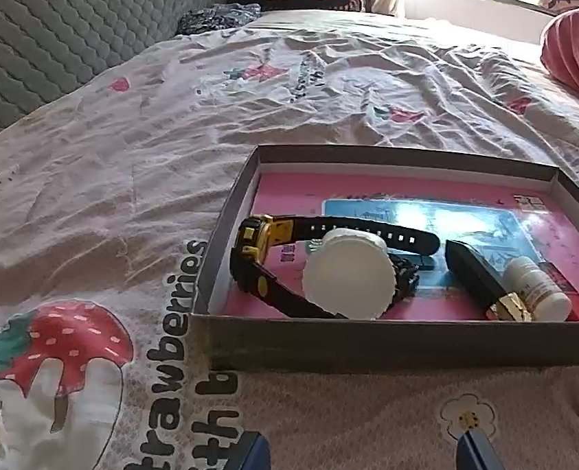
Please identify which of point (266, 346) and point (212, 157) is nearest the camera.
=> point (266, 346)
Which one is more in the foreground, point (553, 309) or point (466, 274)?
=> point (553, 309)
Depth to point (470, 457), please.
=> 3.4 inches
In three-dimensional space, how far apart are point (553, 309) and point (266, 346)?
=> 6.6 inches
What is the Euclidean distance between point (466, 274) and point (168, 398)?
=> 7.4 inches
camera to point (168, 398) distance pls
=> 7.8 inches
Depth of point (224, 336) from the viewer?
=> 8.2 inches
